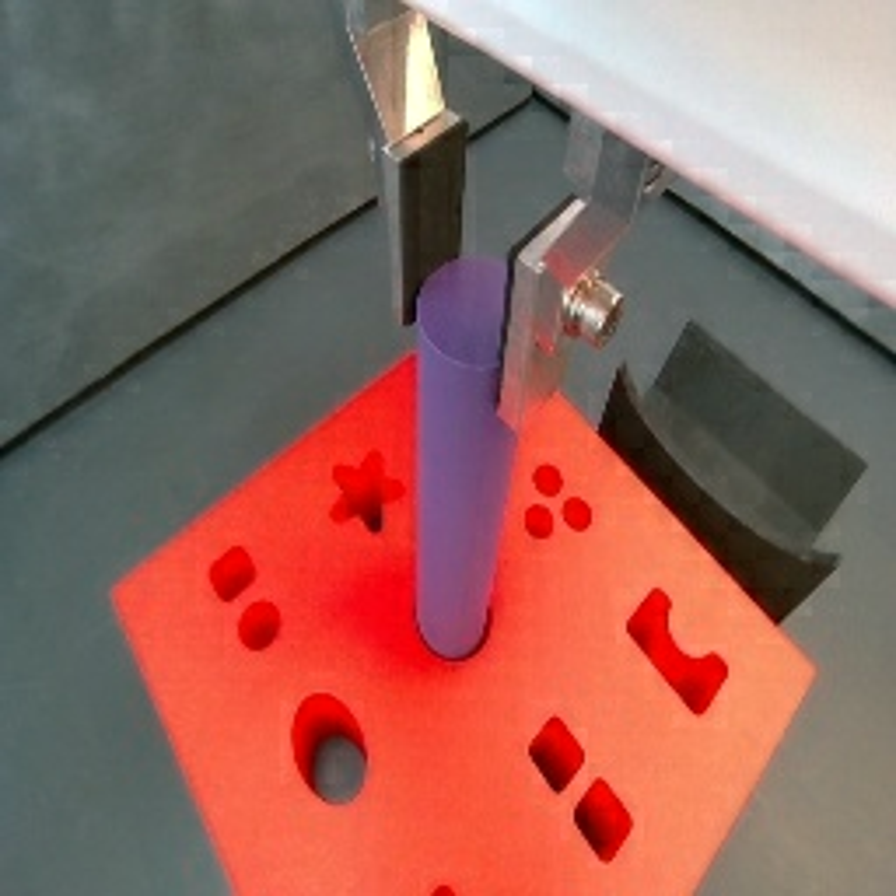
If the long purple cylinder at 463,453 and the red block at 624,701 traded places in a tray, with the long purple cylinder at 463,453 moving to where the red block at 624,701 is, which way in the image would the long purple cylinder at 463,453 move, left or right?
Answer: Right.
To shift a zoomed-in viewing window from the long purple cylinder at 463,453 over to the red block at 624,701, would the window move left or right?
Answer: Right.
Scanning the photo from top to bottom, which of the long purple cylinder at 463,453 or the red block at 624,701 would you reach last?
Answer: The red block.
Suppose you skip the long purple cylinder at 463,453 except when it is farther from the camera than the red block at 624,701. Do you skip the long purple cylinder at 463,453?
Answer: Yes.
